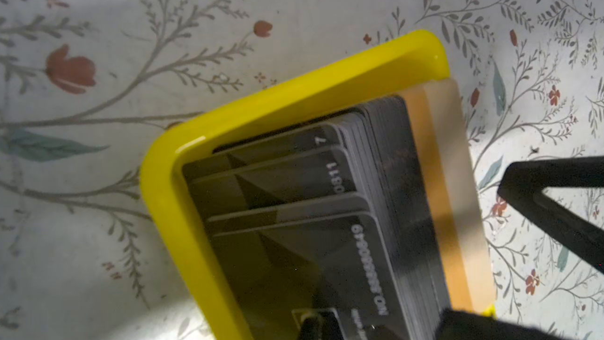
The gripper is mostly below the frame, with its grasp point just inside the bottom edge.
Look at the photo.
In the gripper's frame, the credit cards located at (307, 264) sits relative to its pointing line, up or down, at 0.02m up.
